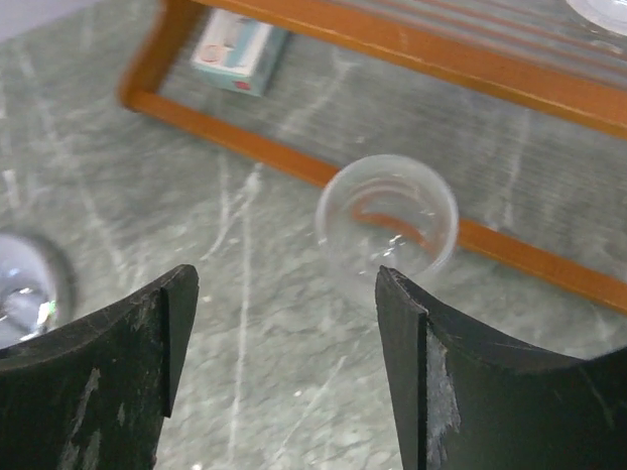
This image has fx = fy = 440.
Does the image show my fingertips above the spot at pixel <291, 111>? no
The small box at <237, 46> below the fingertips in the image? no
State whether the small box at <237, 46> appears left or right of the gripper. left
